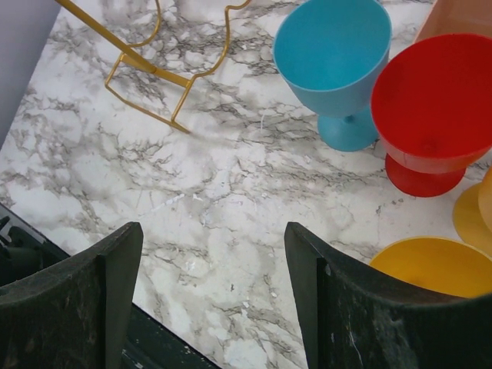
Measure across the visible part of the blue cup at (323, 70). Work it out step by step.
Actual size ≈ 7.6 cm
Edge pixels: (275, 64), (376, 78)
Size in the image = sqrt((376 - 275)^2 + (78 - 64)^2) = 102 px
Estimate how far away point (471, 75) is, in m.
0.22
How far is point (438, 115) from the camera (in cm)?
25.1
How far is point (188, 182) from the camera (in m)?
0.47
